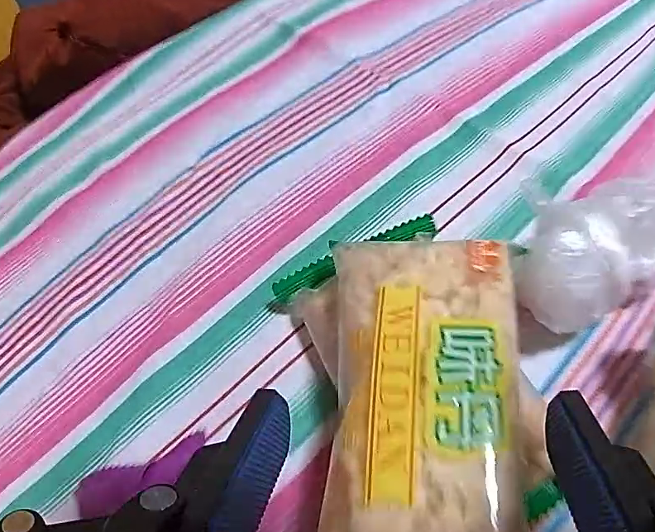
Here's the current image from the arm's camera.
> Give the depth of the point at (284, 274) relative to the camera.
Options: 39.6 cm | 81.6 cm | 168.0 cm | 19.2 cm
19.2 cm
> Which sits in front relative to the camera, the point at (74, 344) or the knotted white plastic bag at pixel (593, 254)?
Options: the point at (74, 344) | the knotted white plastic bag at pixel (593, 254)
the knotted white plastic bag at pixel (593, 254)
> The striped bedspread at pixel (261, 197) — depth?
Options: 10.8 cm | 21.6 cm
21.6 cm
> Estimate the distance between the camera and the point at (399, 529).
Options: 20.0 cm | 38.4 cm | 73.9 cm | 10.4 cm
10.4 cm
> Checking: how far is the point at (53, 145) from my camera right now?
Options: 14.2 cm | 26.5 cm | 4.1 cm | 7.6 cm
26.5 cm
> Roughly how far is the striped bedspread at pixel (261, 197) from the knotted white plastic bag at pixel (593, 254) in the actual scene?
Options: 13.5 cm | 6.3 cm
13.5 cm
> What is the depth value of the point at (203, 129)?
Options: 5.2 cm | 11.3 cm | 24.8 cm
24.8 cm
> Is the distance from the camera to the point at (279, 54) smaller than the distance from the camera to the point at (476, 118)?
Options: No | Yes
No
